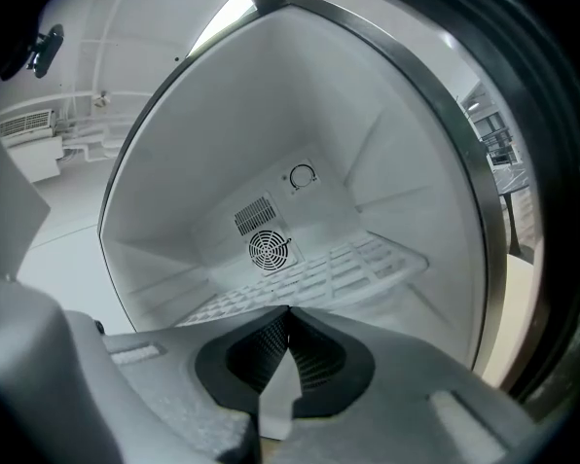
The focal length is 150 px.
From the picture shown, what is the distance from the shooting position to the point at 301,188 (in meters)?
0.258

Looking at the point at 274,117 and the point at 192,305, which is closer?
the point at 274,117

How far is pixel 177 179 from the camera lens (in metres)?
0.166

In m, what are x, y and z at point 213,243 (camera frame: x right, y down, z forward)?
(-0.178, 0.027, 0.321)

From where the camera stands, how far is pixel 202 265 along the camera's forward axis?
32.2cm

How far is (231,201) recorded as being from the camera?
297 millimetres

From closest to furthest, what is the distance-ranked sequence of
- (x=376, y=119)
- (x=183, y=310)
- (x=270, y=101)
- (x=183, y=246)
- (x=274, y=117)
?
(x=376, y=119)
(x=270, y=101)
(x=274, y=117)
(x=183, y=310)
(x=183, y=246)

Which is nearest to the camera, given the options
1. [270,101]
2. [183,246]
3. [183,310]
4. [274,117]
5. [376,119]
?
[376,119]

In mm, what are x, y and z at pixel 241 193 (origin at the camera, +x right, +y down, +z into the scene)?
(-99, -80, 289)

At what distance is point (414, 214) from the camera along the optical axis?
0.073 m

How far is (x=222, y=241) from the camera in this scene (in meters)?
0.314

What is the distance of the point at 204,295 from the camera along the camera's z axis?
29.0 cm

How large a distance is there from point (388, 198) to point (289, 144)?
196mm

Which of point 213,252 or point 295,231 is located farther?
point 213,252

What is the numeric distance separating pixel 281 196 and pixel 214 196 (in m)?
0.133

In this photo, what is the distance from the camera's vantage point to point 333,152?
0.177 m

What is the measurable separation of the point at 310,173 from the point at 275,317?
0.764 ft

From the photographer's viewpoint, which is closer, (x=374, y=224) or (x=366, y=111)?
(x=366, y=111)

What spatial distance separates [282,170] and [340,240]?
165 mm

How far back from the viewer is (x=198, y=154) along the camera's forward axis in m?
0.149

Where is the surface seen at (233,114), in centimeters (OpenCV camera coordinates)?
(-5.8, -12.0, 12.2)

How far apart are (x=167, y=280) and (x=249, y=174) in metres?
0.260

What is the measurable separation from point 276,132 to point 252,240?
19.7 centimetres
